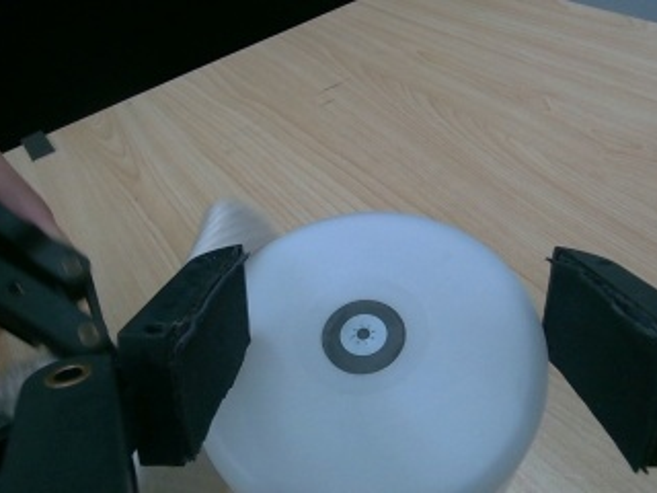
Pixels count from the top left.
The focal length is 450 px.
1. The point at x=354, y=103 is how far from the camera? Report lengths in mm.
395 mm.
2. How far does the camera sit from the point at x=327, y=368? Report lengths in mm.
The point at x=327, y=368 sits about 89 mm away.
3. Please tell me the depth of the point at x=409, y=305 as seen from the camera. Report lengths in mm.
94 mm, roughly.
